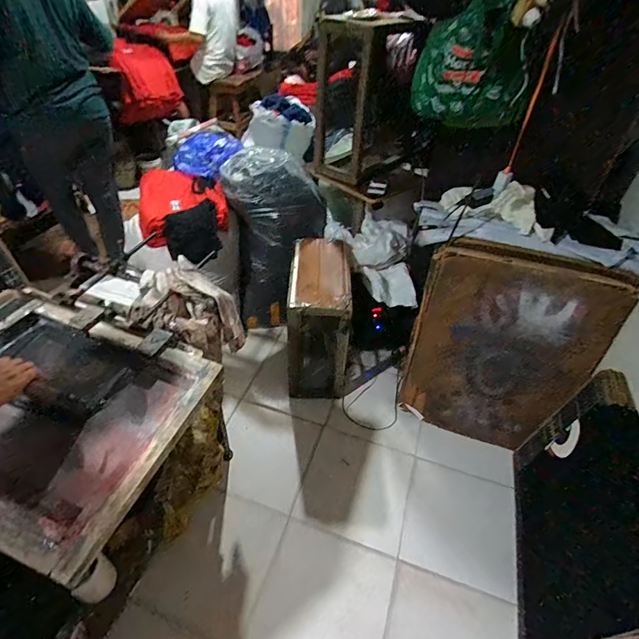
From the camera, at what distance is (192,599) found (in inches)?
47.01

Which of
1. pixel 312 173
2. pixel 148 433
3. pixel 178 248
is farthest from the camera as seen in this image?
pixel 312 173

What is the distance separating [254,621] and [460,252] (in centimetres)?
137.1

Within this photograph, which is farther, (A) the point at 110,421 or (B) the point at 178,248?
(B) the point at 178,248

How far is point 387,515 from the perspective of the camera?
148.8 centimetres

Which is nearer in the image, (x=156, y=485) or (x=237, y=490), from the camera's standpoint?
(x=156, y=485)

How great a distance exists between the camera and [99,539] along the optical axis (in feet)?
2.184

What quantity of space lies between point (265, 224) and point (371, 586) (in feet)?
4.941

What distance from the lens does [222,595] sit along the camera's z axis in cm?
122.7

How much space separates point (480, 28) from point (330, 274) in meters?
0.907

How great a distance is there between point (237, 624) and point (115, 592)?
14.84 inches

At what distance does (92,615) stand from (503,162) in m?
1.783

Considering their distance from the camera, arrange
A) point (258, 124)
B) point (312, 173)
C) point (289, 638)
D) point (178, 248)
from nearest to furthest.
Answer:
point (289, 638), point (178, 248), point (312, 173), point (258, 124)

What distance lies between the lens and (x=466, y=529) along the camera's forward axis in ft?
4.908

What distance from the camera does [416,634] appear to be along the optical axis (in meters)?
1.165

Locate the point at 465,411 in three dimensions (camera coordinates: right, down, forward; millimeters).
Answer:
(635, 402, 1683)

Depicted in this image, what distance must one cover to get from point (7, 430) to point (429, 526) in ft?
4.578

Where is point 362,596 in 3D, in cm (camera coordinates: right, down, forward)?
(13.8, 89.3, 124.5)

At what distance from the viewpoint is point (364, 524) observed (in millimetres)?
1453

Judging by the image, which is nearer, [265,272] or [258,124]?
[265,272]

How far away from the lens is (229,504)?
139.5 cm

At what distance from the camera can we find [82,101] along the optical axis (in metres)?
2.122

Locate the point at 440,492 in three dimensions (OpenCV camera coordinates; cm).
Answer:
(49.4, 70.3, 157.2)
